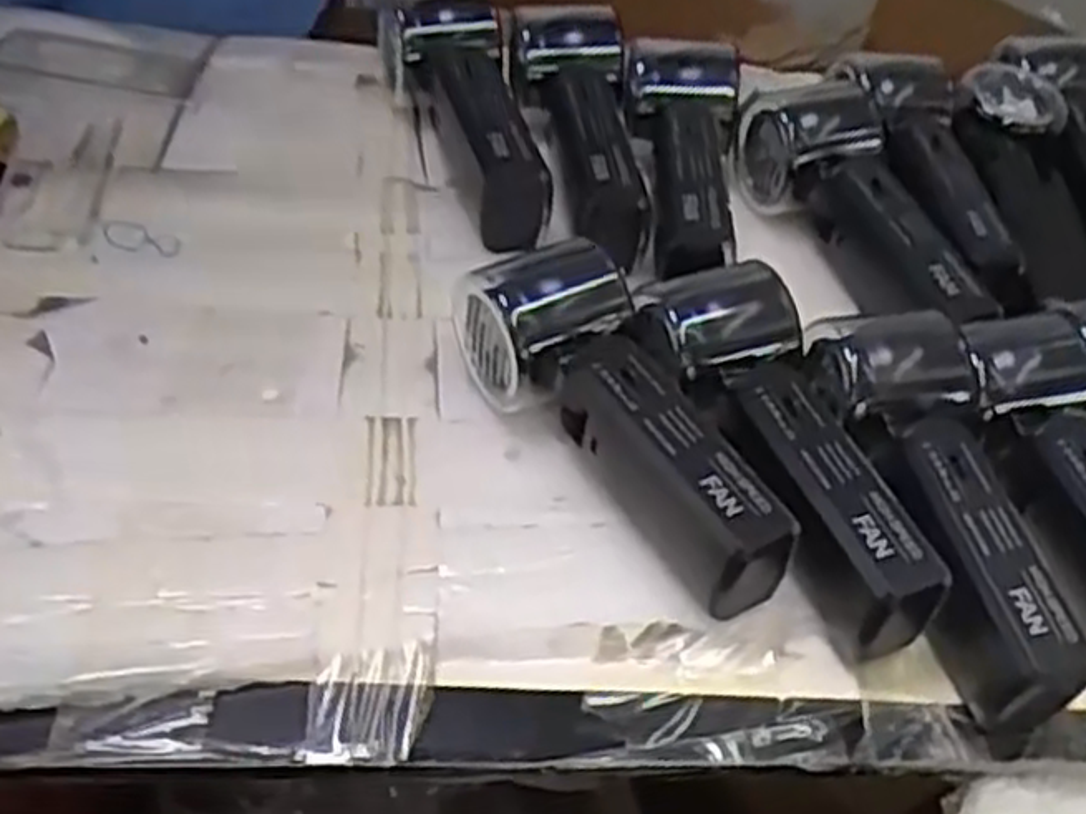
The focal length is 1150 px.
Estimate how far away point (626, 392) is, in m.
0.394
